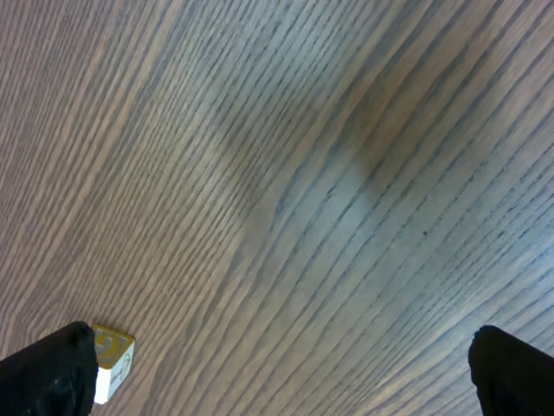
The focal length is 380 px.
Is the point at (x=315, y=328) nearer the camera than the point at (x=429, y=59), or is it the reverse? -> the point at (x=429, y=59)
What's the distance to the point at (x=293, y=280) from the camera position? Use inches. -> ~8.5 inches
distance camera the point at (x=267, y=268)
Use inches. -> ~8.5 inches
